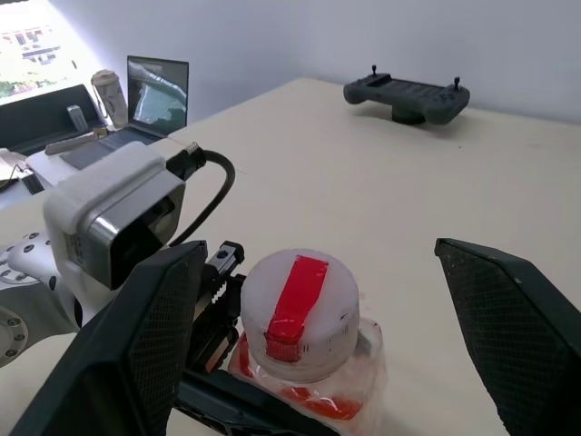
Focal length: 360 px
width check, the white cap vs 1.4 centimeters: is it wider
(1) Yes (2) No
1

